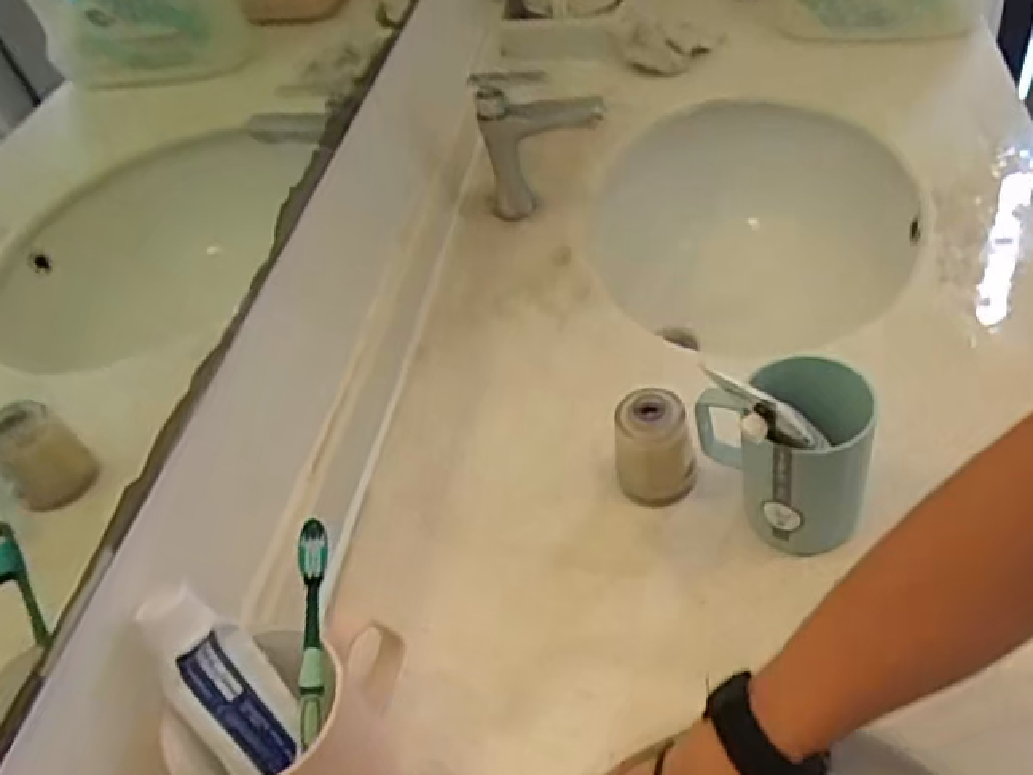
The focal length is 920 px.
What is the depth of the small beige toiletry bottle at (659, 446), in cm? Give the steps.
Endpoints: (655, 387), (655, 507)
Physical size ≈ 8.0 cm
Size in the image = 507 - 387 = 120 px
Distance from the camera = focal length * physical size / size in the image = 920 * 8.0 / 120 = 61.3 cm
